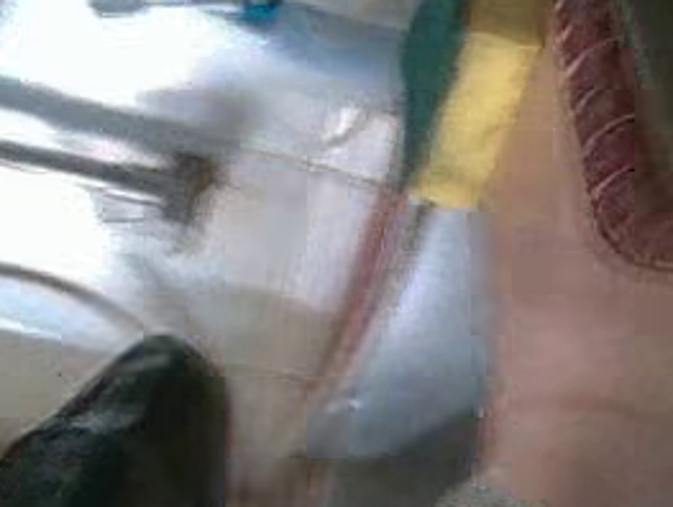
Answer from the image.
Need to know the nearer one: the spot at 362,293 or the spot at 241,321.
the spot at 362,293
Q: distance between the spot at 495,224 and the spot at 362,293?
26.7 centimetres
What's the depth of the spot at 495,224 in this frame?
31.8 centimetres
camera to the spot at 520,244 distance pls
28.2 centimetres
